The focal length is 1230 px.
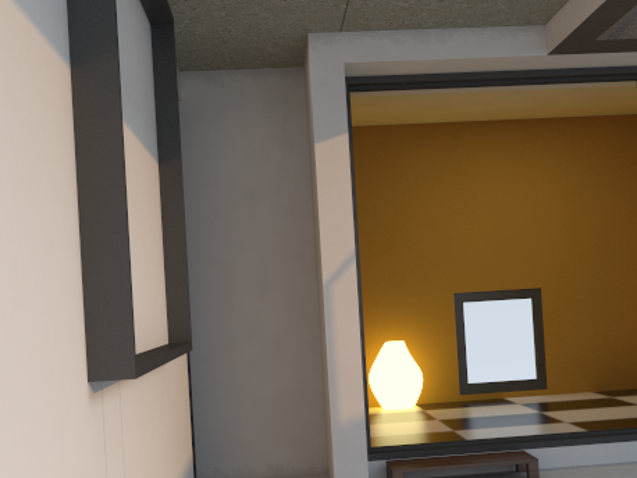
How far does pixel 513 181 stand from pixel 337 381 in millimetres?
3720

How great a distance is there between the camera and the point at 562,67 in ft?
20.4

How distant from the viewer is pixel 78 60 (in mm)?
2840

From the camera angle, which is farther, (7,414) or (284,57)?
(284,57)

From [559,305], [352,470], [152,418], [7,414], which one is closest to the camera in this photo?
[7,414]

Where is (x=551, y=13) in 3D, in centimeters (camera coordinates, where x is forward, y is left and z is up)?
(565, -108, 105)

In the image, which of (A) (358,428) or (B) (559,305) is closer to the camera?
(A) (358,428)

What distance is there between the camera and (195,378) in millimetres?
6559

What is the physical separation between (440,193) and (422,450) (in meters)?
3.24

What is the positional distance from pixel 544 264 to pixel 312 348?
300 cm

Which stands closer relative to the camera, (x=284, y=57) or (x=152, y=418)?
(x=152, y=418)

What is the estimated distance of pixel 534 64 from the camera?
20.1 ft

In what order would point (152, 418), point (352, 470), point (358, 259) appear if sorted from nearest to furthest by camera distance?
point (152, 418) → point (352, 470) → point (358, 259)

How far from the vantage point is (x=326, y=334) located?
19.0 feet

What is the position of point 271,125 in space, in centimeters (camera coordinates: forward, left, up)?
(665, 25, 61)

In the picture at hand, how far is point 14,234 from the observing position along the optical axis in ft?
6.92

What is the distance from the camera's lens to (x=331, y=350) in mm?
5781

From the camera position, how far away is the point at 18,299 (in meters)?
2.11

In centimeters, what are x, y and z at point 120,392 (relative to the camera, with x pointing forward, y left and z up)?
(336, 53, -42)

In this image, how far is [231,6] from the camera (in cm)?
528

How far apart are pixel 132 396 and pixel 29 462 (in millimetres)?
1526

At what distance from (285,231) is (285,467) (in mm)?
1262

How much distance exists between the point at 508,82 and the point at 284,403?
2.07 m
